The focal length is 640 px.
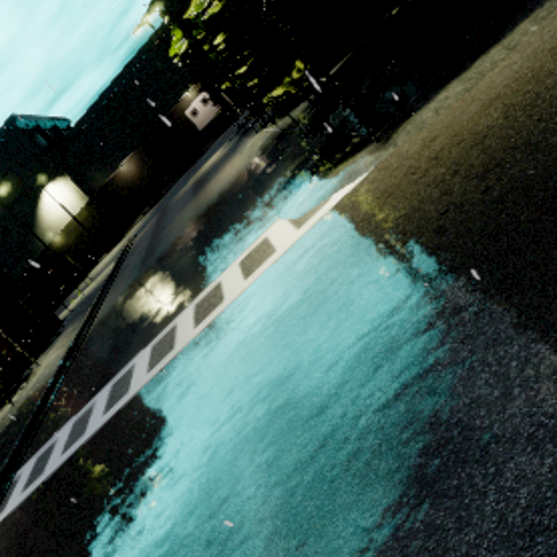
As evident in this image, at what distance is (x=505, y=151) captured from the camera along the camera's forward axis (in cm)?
830

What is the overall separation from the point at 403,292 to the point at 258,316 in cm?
364

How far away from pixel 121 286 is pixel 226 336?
71.7 feet

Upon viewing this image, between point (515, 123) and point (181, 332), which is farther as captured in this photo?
point (181, 332)

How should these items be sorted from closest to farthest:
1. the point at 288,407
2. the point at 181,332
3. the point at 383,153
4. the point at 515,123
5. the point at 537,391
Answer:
the point at 537,391 < the point at 288,407 < the point at 515,123 < the point at 383,153 < the point at 181,332

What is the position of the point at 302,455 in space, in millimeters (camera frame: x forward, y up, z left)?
(5926, -1668, -213)

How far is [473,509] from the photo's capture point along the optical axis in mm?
3966

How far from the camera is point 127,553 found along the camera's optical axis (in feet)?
22.6

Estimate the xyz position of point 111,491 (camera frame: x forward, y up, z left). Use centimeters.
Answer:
(900, -318, 250)

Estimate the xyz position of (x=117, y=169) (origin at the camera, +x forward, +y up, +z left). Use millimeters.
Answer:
(70436, 11290, 17604)

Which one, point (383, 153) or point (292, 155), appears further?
point (292, 155)

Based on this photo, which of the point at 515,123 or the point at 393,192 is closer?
the point at 515,123

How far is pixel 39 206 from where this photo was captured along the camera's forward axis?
219 feet

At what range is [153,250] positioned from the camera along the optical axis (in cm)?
3277

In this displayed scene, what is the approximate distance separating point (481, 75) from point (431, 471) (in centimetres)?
857

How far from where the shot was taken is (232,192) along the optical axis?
84.5 ft

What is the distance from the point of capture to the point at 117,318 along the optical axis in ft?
77.3

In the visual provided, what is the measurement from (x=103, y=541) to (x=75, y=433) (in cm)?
671

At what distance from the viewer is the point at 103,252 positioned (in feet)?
225

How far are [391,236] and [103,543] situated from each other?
547cm

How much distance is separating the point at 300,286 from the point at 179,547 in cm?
484

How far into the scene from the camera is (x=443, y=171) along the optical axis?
936 cm

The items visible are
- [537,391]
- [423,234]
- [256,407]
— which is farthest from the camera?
[423,234]
